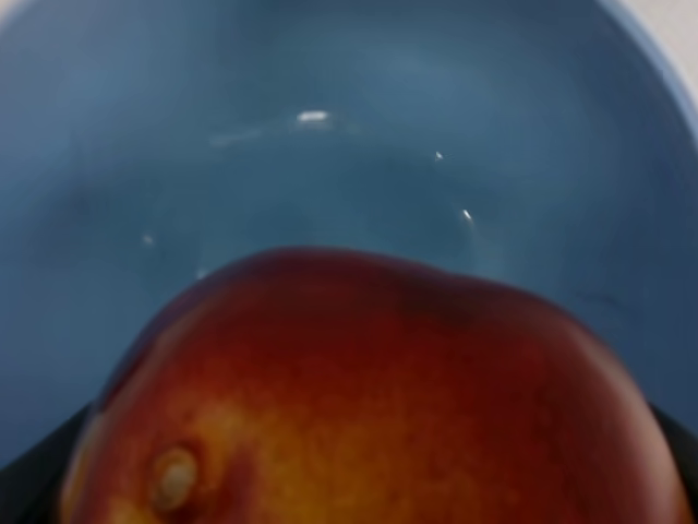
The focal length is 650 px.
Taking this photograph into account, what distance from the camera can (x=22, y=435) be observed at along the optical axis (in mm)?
205

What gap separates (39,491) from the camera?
8.1 centimetres

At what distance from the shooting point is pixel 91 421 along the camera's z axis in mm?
98

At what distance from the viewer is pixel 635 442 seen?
10.0cm

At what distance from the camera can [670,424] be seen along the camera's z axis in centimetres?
9.9

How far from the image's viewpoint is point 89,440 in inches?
3.69

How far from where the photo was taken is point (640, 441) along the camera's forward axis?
98 millimetres
